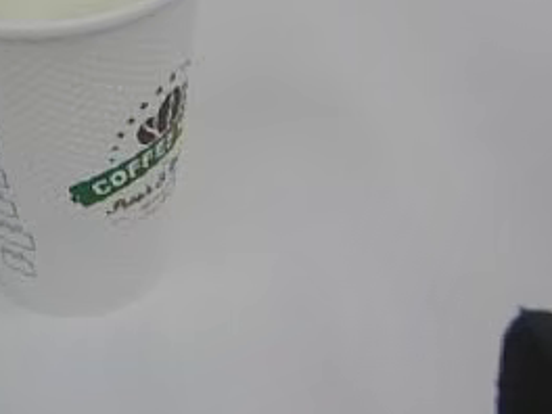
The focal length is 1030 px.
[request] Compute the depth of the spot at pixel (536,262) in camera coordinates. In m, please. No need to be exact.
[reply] ~0.35 metres
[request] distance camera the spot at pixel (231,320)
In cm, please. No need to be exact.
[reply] ~32 centimetres
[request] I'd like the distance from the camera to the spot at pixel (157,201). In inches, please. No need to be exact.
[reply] ~12 inches
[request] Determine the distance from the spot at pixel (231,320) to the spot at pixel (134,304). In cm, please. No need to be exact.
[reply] ~3 centimetres
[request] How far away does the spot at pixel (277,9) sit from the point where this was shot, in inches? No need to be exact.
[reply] ~18 inches
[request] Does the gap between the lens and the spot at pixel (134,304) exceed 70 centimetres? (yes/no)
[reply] no
